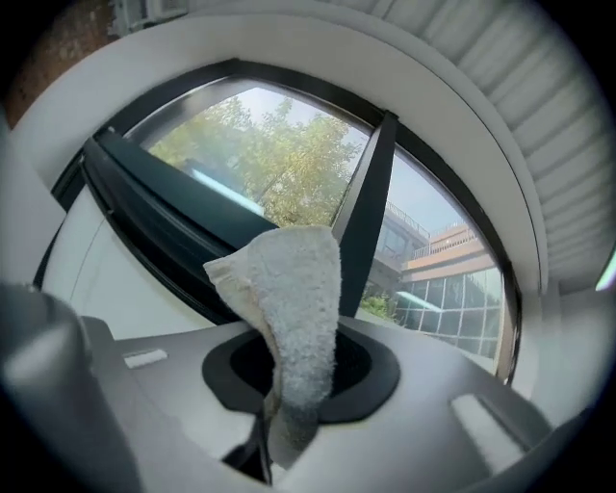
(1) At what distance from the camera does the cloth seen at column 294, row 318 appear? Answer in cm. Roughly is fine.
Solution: 7 cm.
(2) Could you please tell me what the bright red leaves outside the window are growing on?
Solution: The leaves are green and yellowish, on trees.
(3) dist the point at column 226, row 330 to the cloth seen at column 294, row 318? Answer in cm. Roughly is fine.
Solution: 4 cm.
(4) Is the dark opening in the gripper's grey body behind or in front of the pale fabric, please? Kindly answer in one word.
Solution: Behind
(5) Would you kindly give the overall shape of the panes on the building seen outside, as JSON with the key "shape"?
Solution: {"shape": "rectangular"}
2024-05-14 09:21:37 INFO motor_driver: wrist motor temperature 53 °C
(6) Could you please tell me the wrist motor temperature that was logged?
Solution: 53 °C
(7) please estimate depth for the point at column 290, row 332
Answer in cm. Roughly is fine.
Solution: 7 cm.
